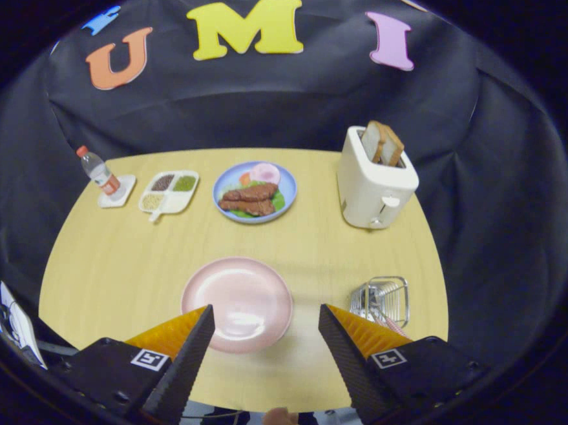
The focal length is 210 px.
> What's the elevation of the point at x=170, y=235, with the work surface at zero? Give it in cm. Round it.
It's 0 centimetres up.
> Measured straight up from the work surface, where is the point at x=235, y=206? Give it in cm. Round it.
It's 3 centimetres up.
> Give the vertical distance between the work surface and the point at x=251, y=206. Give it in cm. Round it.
Its height is 3 centimetres.
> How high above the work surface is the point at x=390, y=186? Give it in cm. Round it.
It's 16 centimetres up.
